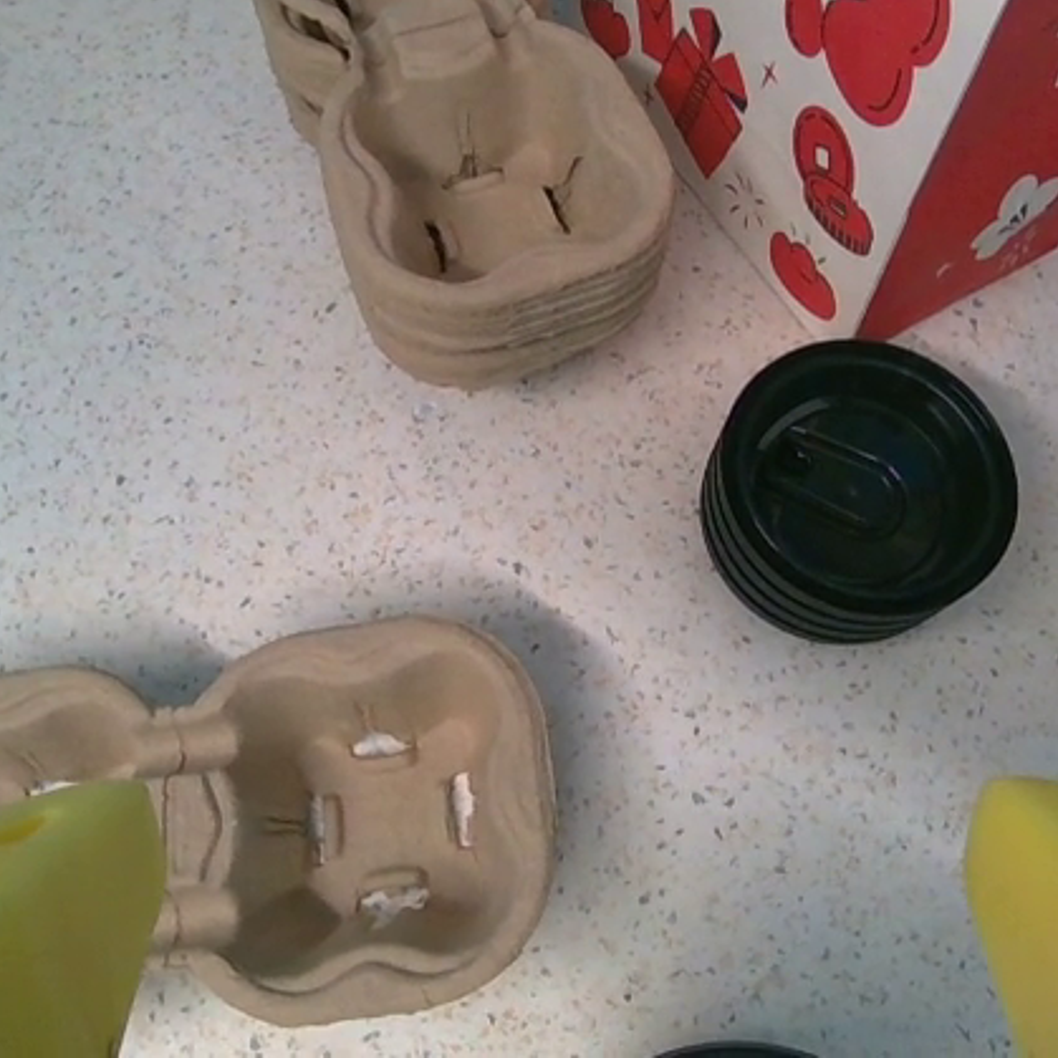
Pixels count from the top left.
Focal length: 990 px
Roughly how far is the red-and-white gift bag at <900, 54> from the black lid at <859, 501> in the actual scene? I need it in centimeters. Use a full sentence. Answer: Taking depth into account, the red-and-white gift bag at <900, 54> and the black lid at <859, 501> are 13.0 centimeters apart.
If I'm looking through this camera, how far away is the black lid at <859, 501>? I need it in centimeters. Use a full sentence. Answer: Relative to the camera, the black lid at <859, 501> sits at a depth of 30.9 centimeters.
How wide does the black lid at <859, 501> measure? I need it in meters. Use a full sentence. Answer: The true width of the black lid at <859, 501> is 0.097 meters.
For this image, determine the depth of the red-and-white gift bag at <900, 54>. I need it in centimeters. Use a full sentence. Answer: The estimated depth of the red-and-white gift bag at <900, 54> from the camera is 26.6 centimeters.
